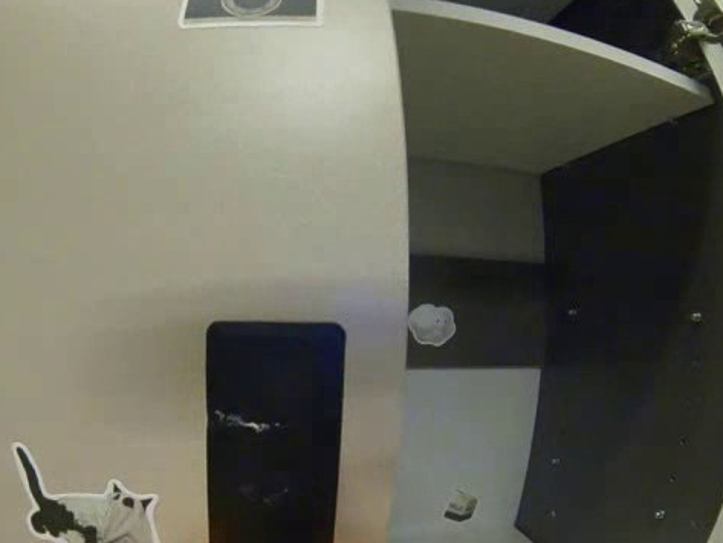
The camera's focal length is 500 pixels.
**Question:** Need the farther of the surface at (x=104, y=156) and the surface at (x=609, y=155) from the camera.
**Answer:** surface at (x=609, y=155)

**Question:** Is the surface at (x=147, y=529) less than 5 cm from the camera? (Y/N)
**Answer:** N

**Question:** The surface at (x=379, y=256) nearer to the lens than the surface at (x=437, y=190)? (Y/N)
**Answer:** Y

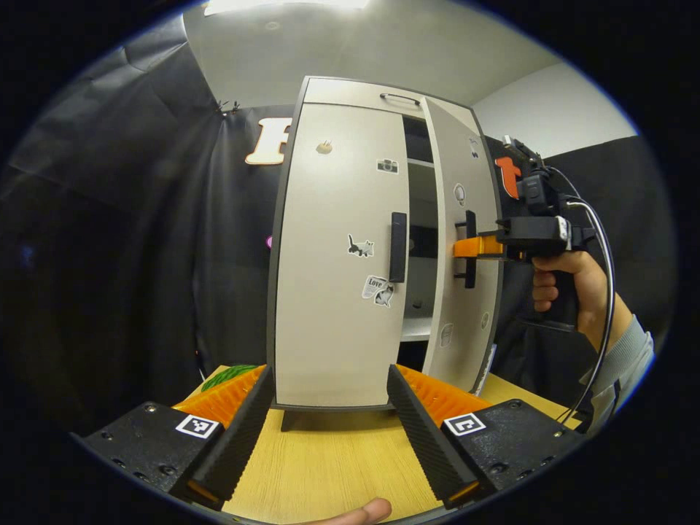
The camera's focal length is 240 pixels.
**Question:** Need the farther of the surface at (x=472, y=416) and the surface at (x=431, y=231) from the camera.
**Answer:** surface at (x=431, y=231)

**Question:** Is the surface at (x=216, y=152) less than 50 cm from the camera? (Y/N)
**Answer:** N

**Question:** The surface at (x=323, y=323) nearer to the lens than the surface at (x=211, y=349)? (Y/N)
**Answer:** Y

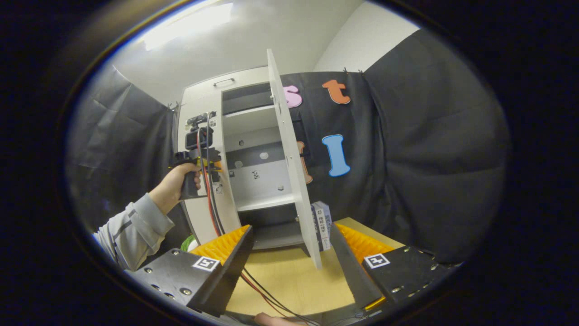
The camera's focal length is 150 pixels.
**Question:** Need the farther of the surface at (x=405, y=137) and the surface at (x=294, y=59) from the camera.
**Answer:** surface at (x=294, y=59)

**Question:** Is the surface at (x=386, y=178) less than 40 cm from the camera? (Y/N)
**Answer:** N

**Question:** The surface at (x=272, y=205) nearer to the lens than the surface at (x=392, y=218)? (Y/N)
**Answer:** Y

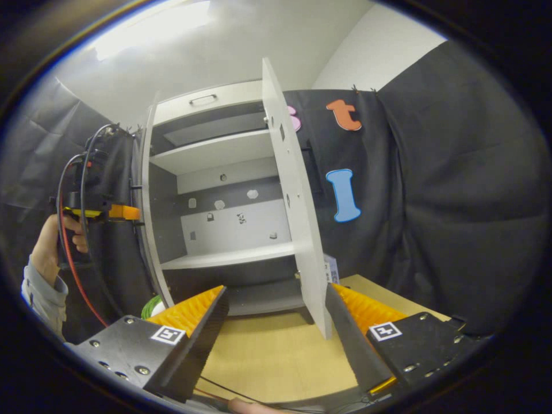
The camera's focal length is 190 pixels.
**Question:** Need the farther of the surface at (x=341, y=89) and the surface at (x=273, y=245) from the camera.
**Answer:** surface at (x=341, y=89)

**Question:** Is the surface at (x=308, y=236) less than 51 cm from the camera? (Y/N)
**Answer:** Y

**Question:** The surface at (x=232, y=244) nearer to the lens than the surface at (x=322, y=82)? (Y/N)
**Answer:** Y

